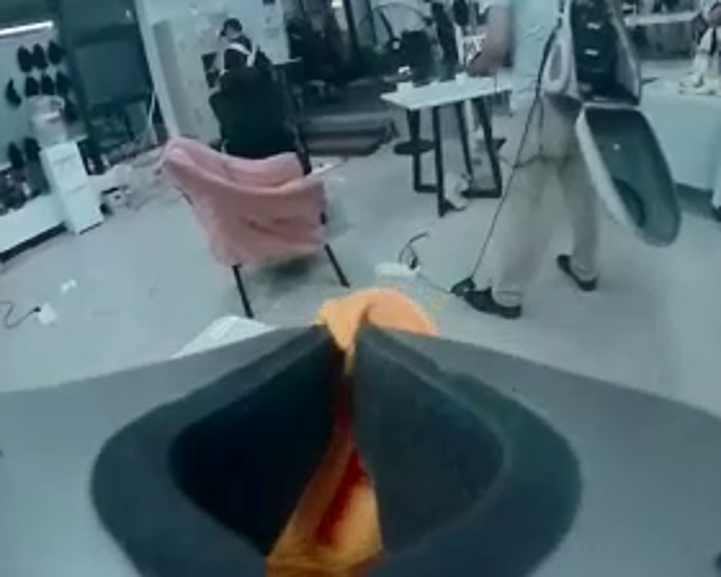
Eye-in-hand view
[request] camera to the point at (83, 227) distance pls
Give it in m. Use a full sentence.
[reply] The point at (83, 227) is at a depth of 3.24 meters.
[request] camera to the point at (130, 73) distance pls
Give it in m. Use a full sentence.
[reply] The point at (130, 73) is at a depth of 3.56 meters.
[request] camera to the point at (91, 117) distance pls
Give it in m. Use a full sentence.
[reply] The point at (91, 117) is at a depth of 3.39 meters.
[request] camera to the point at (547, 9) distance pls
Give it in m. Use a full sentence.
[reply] The point at (547, 9) is at a depth of 0.93 meters.
